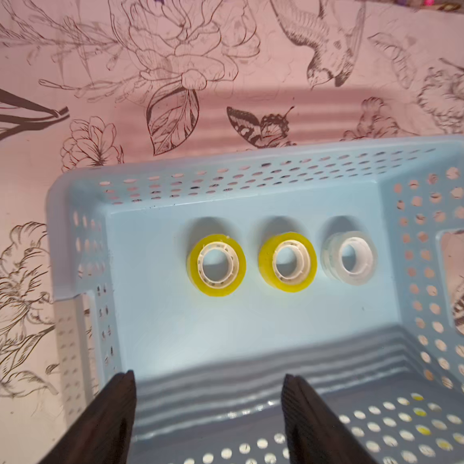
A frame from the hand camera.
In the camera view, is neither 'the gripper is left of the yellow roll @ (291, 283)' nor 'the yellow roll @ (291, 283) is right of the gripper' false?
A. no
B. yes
B
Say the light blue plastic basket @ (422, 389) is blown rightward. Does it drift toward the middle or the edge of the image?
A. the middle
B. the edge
B
